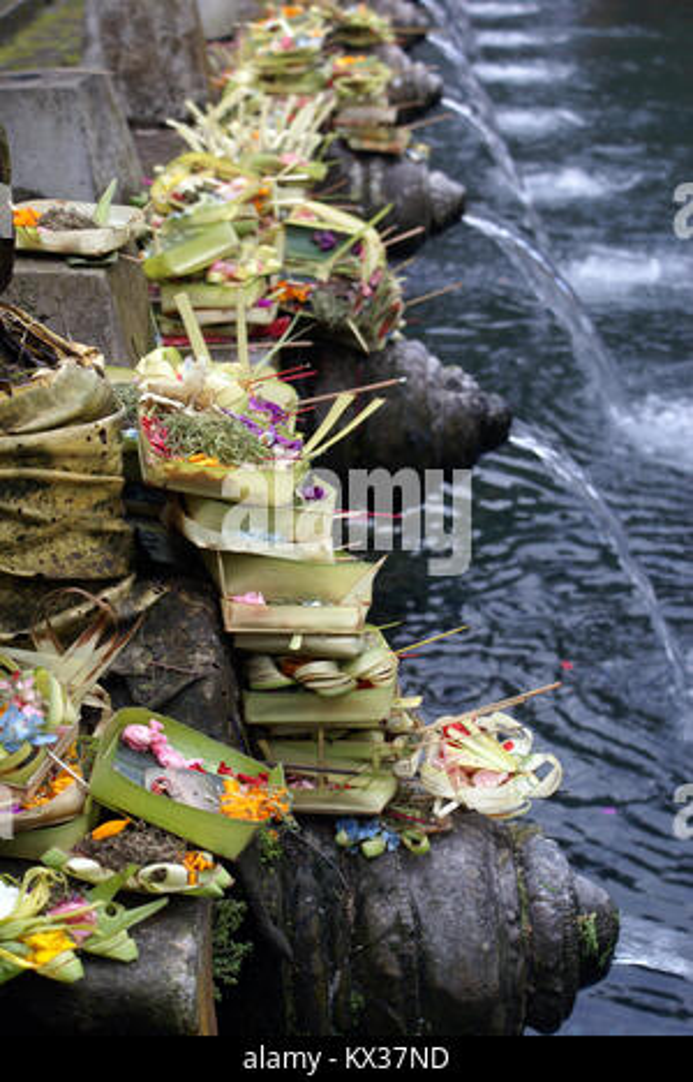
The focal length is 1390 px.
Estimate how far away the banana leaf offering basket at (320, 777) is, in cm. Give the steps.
Edge pixels: (260, 741), (394, 797)
Physical span: about 41.9 cm
Span in the image = sqrt((394 - 260)^2 + (797 - 741)^2) = 145 px
Distance from the camera = focal length * physical span / span in the image = 1390 * 41.9 / 145 = 401.7 cm
